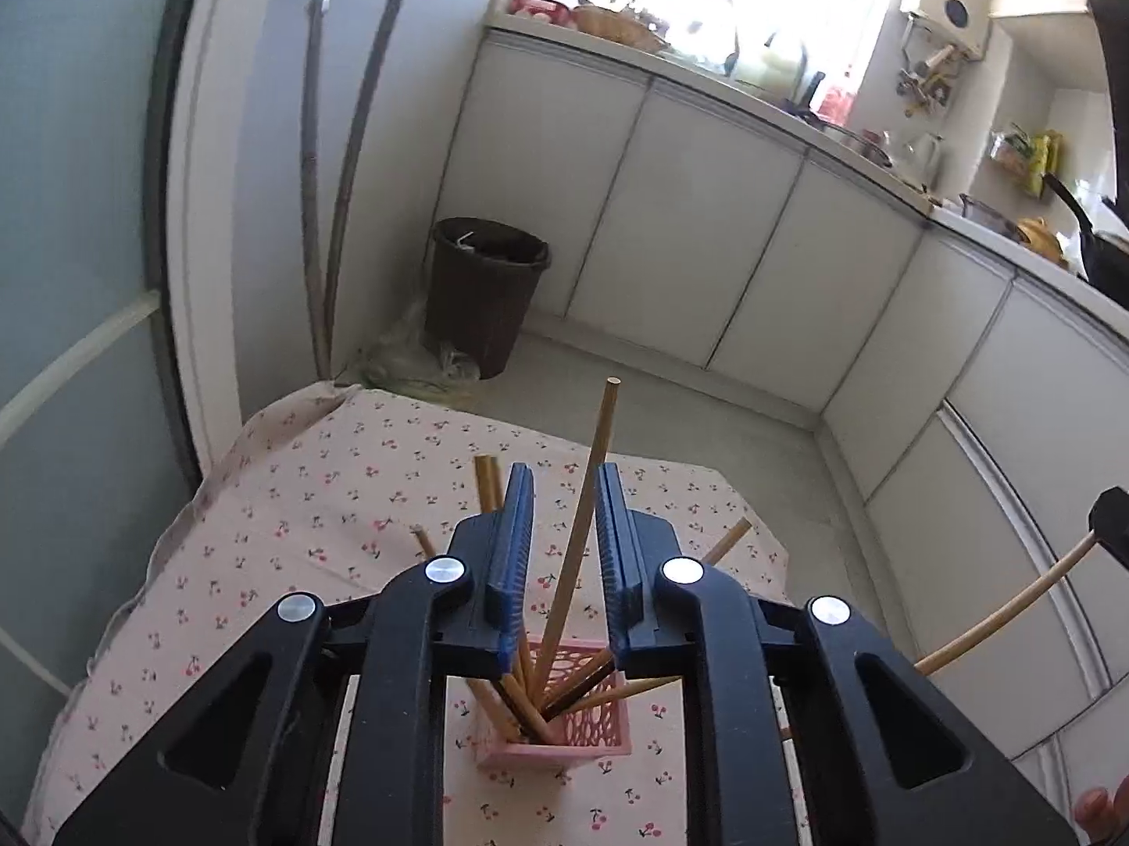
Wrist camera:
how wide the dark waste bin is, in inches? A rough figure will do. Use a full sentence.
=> The dark waste bin measures 8 in across.
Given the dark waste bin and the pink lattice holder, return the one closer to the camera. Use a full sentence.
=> The dark waste bin and the pink lattice holder differ in depth, and the closer of them is the pink lattice holder.
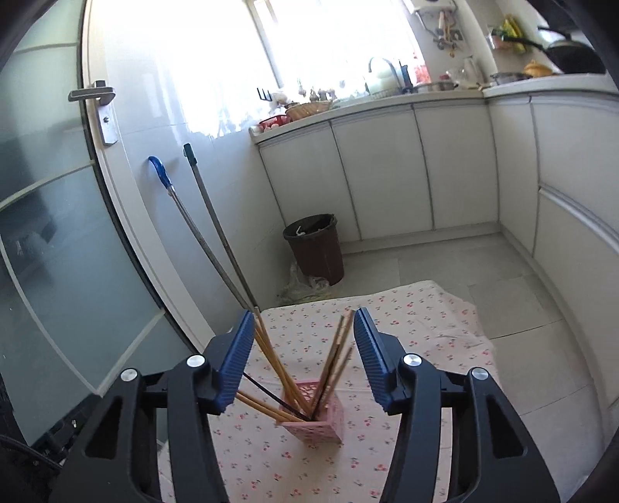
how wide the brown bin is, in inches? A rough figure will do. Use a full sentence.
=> The brown bin measures 8 in across.
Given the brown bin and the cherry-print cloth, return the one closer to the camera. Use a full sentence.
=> The brown bin and the cherry-print cloth differ in depth, and the closer of them is the cherry-print cloth.
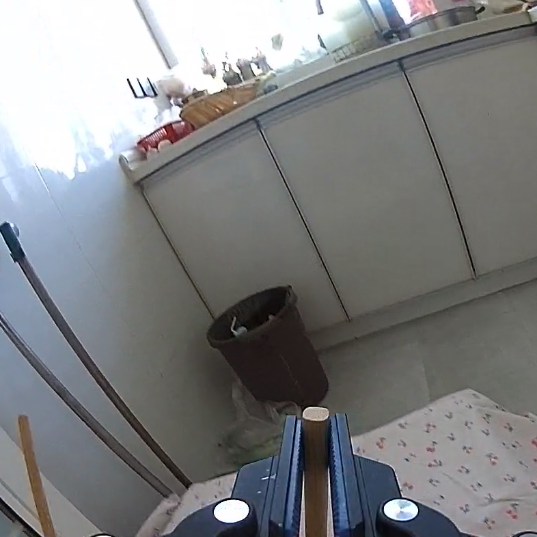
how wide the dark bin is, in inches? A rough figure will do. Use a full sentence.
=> The dark bin measures 8 in across.
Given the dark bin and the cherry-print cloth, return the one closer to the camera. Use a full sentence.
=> The dark bin and the cherry-print cloth differ in depth, and the closer of them is the cherry-print cloth.
